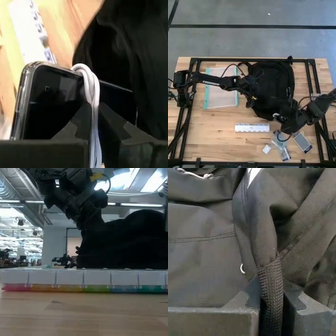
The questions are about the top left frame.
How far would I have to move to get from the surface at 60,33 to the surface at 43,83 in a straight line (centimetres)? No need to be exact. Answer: 24
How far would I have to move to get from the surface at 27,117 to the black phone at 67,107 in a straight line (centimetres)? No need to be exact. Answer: 3
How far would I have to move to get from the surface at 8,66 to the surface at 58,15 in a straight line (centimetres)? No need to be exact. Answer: 15
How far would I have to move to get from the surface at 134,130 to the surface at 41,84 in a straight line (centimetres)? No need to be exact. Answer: 6
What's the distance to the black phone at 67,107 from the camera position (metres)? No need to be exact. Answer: 0.11
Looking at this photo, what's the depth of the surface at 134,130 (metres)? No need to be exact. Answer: 0.07
